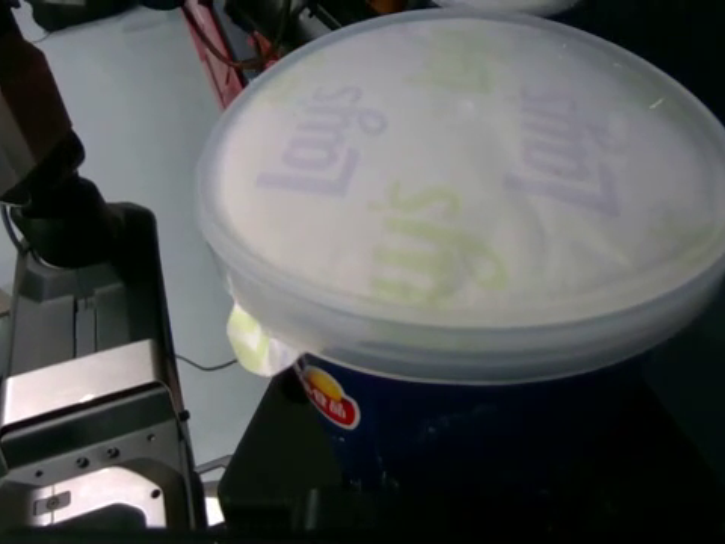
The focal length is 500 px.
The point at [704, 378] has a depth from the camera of 31cm.
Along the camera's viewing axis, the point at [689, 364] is 32cm out.
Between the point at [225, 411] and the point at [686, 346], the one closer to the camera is the point at [686, 346].
